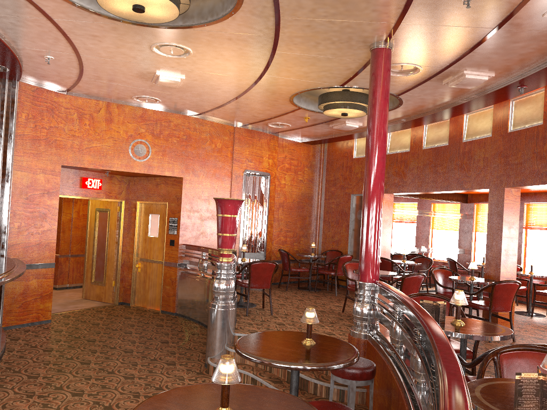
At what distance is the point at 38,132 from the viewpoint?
704 centimetres

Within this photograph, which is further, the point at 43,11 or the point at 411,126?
the point at 411,126

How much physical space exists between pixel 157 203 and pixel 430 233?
5880 millimetres

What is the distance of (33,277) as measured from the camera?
7.07 meters

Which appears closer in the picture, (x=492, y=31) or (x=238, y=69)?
(x=492, y=31)

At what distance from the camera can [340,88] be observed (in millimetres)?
6980

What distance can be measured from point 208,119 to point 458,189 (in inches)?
179

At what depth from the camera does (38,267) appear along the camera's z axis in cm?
712

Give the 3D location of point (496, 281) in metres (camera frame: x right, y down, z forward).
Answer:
(3.14, 0.99, 6.66)

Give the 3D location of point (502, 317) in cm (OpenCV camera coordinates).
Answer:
(308, 143, 636)

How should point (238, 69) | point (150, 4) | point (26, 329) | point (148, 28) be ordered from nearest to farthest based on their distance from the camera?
point (150, 4) → point (148, 28) → point (238, 69) → point (26, 329)

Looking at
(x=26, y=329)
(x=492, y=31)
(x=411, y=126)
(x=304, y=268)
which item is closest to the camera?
(x=492, y=31)

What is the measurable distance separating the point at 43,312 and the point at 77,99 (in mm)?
3349

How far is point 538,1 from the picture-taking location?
365 cm

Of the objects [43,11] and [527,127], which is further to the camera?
[527,127]

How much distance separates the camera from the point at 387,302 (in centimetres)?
418

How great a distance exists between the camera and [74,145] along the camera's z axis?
7.47 meters

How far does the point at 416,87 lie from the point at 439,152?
2439 mm

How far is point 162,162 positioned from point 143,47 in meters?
3.18

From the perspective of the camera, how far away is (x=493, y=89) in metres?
5.88

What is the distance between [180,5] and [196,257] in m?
4.91

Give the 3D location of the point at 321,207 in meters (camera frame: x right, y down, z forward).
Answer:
(1.13, -0.08, 11.05)

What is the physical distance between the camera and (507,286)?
19.8ft
